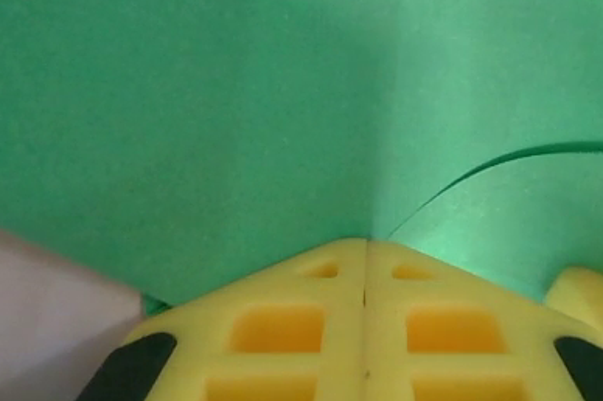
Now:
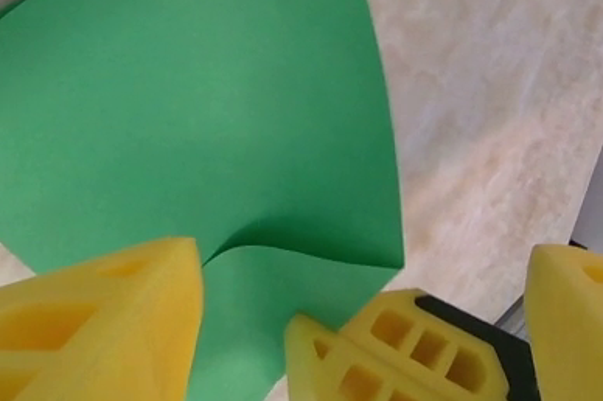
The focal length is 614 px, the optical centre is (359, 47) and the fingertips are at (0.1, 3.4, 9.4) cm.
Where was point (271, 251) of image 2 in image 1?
[577, 161]
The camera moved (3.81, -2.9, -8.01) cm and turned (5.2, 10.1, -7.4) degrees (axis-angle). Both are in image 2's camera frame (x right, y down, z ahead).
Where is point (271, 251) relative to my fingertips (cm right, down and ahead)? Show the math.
Match in image 1: (577, 161)
Lens distortion: small
Without the rotation = (577, 161) rotated by (-5.2, -10.1, 7.4) degrees = (445, 233)
Disparity in x = 445 − 271 = 174 px
Pixels from centre = 445 − 359 = 86 px
Depth = (focal length × move right − pixels from centre × move ahead) ÷ disparity = (614 × 3.81 − 86 × (-8.01)) ÷ 174 = (2339.34 − (-688.86)) ÷ 174 = 3028.2 ÷ 174 = 17.4 cm
Right of the camera = (x − centre x) × depth ÷ focal length = (271 − 359) × 17.4 ÷ 614 = -2.5 cm
Down from the camera = (y − centre y) × depth ÷ focal length = (251 − 47) × 17.4 ÷ 614 = 5.8 cm
From the fingertips = (right, down, depth) − fingertips = (-2.5, 5.8, 17.4) − (0.1, 3.4, 9.4) = (-2.6, 2.4, 8.0) cm
Between the fingers? no
